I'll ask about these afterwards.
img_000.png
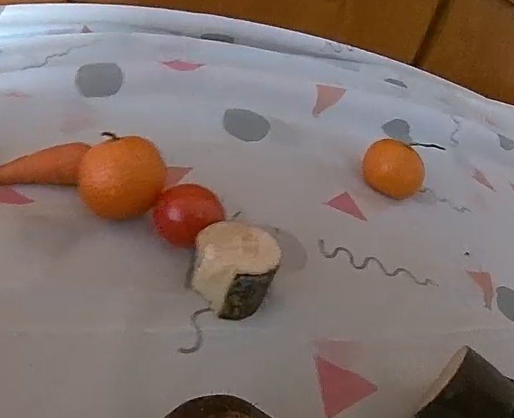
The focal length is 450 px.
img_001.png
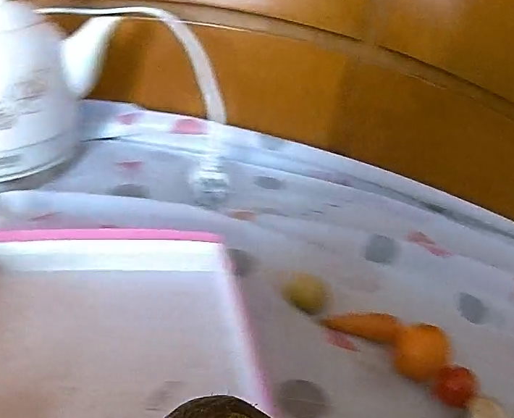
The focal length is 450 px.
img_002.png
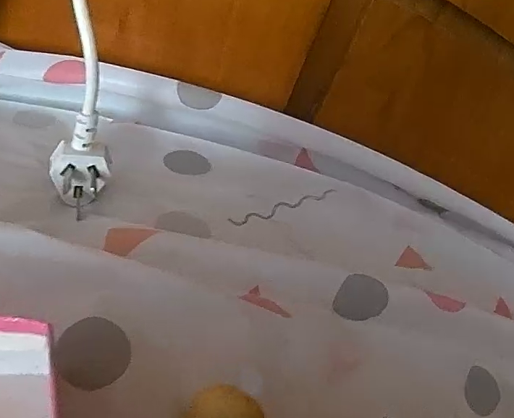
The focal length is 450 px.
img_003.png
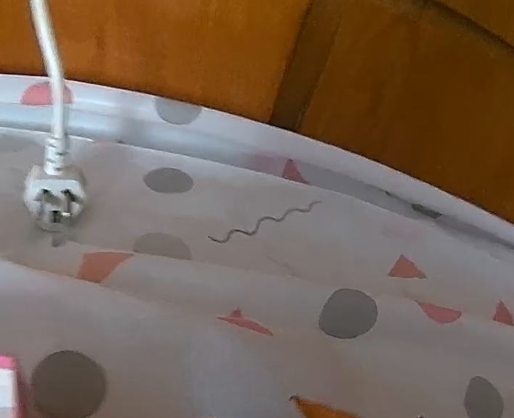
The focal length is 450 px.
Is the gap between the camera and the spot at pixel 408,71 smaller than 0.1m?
No.
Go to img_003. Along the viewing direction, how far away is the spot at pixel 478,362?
0.228m.
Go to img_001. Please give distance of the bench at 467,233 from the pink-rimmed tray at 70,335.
0.426m.
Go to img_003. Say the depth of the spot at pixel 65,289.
0.168m.
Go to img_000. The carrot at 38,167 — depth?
0.191m.
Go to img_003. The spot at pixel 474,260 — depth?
0.322m.
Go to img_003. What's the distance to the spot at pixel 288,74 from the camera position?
0.320m.
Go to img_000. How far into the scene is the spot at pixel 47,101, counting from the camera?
0.251m.
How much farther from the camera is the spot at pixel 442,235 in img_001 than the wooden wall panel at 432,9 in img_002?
0.162m.
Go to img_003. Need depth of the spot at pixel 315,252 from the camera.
0.260m.
